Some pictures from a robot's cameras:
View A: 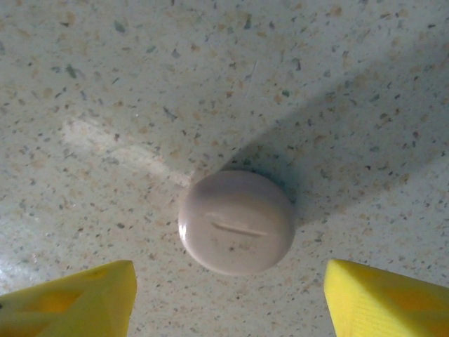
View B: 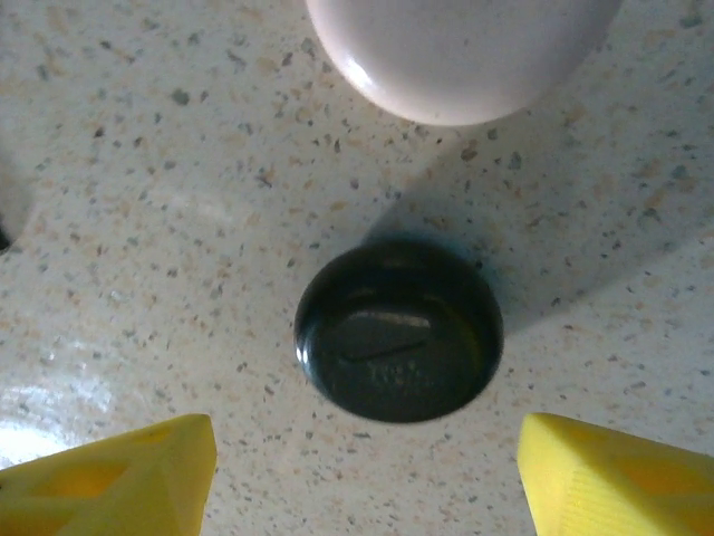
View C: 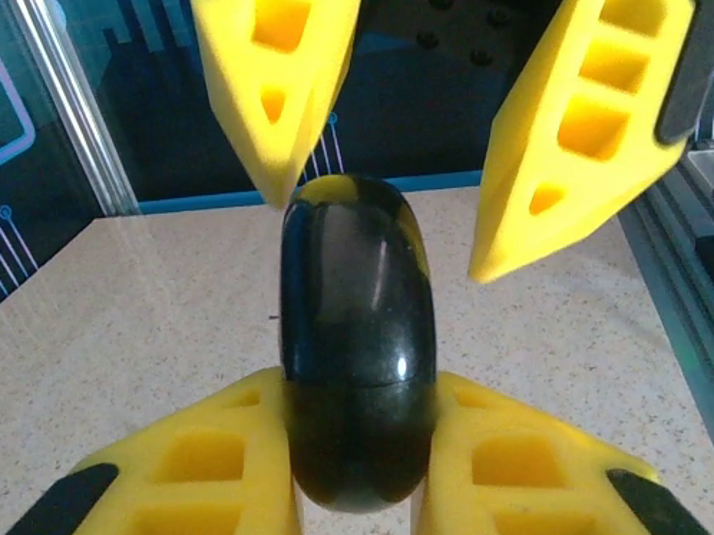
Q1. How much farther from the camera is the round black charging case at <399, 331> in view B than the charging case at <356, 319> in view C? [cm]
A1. 3.0 centimetres.

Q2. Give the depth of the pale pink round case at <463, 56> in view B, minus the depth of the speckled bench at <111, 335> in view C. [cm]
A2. -49.7 centimetres.

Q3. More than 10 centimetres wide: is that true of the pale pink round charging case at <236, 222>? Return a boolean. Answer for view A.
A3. False

